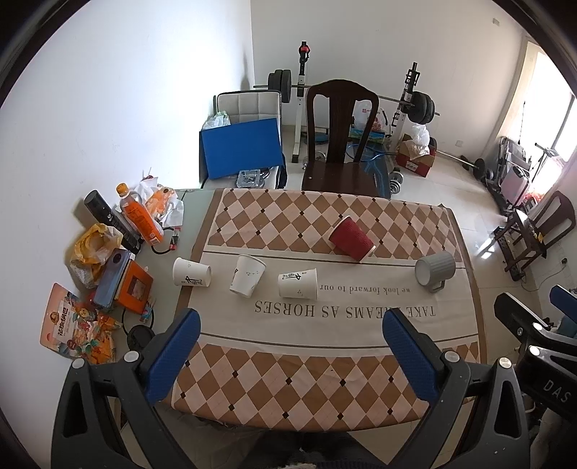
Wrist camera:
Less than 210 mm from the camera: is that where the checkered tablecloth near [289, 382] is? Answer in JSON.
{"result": false}
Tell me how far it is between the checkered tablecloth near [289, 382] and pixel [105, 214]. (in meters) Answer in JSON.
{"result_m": 0.624}
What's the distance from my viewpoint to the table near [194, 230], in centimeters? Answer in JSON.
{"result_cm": 64.6}
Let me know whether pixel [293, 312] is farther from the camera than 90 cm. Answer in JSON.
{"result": false}
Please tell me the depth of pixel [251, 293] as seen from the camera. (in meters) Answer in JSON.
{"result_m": 0.512}
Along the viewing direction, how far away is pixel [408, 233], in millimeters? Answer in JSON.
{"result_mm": 644}
